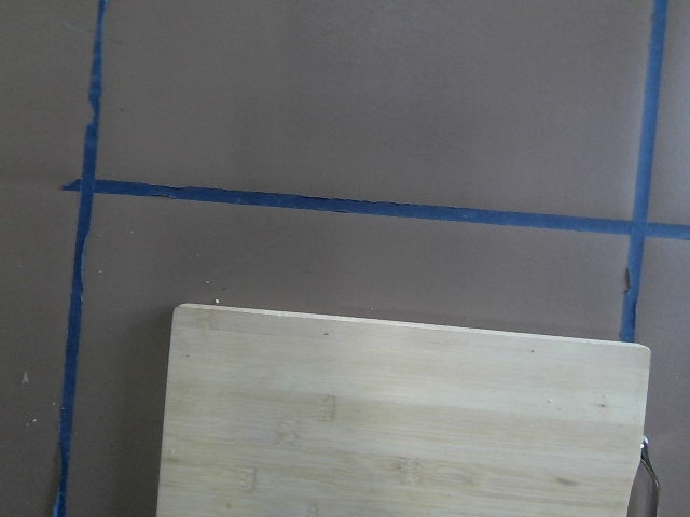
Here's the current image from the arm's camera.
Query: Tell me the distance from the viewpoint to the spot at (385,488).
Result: Its depth is about 347 millimeters.
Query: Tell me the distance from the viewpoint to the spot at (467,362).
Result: Its depth is about 347 millimeters.
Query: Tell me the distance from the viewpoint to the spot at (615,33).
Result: Its depth is about 357 millimeters.
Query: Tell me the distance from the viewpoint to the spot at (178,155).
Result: Its depth is about 366 millimeters.
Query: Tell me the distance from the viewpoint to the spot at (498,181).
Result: Its depth is about 359 millimeters.
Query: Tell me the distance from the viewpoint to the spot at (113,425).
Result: Its depth is about 367 millimeters.
